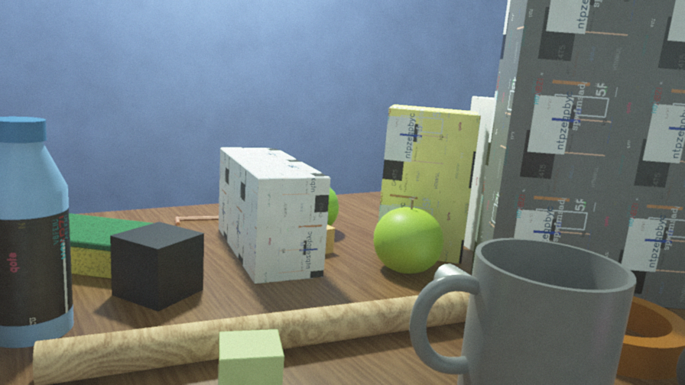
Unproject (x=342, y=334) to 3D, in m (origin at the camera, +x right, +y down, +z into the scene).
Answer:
(0.000, 0.099, 0.362)

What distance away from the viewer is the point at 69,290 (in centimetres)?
35.5

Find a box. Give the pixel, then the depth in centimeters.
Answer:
(274, 213), 45.2 centimeters

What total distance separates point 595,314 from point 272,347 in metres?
0.167

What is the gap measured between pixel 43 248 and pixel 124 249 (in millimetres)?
76

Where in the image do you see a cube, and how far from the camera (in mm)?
[157, 264], 388 mm

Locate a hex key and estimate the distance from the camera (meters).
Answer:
[195, 218], 0.633 meters

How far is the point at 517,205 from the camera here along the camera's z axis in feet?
1.501

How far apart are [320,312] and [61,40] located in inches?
22.79

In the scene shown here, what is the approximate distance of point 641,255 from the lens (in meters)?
0.466

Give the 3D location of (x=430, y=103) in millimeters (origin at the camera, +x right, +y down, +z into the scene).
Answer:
(185, -188, 1090)

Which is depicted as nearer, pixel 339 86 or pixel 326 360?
pixel 326 360

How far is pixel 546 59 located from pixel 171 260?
34.5 centimetres

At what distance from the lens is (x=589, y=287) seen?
12.84 inches

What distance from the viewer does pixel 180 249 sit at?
40.7 cm

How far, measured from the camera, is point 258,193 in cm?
44.2

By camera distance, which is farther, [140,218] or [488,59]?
[488,59]

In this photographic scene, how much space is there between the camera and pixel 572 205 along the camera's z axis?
457 millimetres

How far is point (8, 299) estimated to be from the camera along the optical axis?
1.069 feet

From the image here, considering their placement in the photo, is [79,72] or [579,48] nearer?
[579,48]

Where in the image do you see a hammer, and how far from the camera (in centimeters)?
(205, 335), 32.4 centimeters
